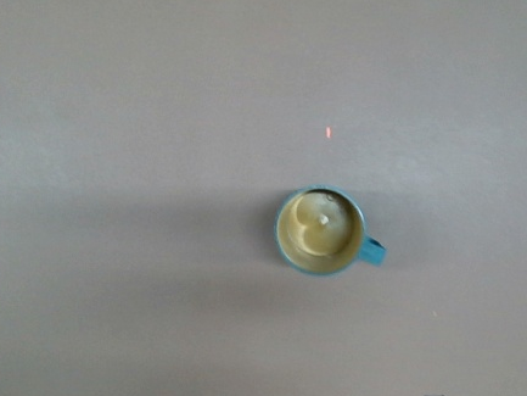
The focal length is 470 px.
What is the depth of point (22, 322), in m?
0.535
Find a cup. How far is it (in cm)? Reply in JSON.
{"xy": [321, 235], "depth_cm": 50.9}
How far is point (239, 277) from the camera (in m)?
0.520
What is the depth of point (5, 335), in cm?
53.7
